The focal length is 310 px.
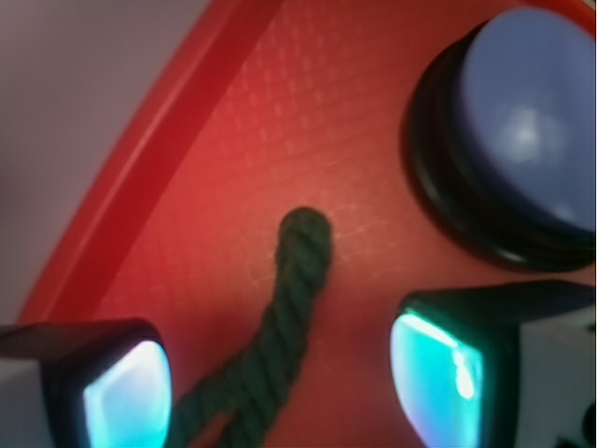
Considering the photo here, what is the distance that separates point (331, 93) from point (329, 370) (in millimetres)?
96

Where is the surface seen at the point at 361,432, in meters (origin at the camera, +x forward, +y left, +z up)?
(0.095, -0.025, -0.065)

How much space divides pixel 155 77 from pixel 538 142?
11.8 cm

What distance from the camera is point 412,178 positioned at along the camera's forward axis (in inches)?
4.13

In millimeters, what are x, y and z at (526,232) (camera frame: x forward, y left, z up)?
(79, -66, -1)

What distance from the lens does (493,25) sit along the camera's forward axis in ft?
0.26

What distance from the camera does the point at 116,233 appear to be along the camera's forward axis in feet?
0.35

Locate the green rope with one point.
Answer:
(280, 328)

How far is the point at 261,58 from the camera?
0.383 feet

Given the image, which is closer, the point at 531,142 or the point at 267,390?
the point at 531,142

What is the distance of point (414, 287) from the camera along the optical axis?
10.0 cm

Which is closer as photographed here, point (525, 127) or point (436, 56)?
point (525, 127)

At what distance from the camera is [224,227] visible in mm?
109

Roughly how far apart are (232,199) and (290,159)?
0.082 ft

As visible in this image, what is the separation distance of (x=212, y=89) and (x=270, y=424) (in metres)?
0.12

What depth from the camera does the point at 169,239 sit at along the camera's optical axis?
0.11 meters

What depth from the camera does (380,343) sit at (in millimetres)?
98

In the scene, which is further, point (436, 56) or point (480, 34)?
point (436, 56)
